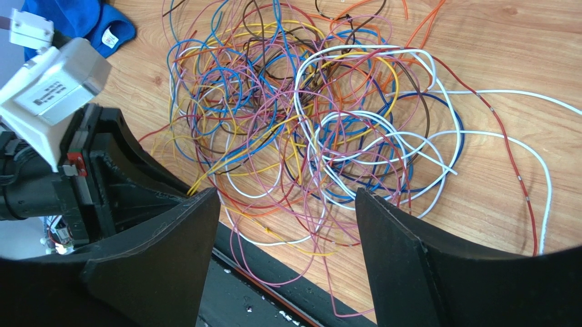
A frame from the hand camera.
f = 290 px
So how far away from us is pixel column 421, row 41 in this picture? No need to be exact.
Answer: 9 inches, roughly.
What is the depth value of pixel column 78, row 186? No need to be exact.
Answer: It's roughly 8 inches from the lens.
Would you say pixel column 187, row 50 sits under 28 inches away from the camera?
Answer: yep
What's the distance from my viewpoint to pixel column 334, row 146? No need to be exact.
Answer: Maybe 10 inches.
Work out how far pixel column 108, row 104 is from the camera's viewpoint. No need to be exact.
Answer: About 17 inches from the camera.
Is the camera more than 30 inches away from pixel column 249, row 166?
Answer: nope
